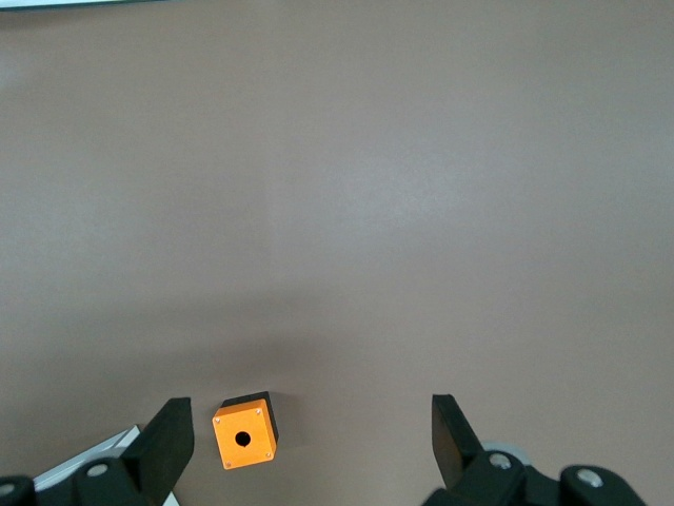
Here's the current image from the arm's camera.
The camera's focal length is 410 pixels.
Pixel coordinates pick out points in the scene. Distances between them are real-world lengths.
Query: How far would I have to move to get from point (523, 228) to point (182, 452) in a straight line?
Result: Approx. 596 mm
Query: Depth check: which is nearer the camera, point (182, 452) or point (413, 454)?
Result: Point (182, 452)
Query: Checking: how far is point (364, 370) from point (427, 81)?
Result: Approx. 447 mm
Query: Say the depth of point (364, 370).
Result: Approx. 631 mm
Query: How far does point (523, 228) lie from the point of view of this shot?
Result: Approx. 620 mm
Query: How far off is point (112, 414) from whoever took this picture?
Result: Approx. 629 mm
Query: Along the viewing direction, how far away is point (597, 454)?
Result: Approx. 644 mm
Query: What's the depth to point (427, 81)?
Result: Approx. 605 mm
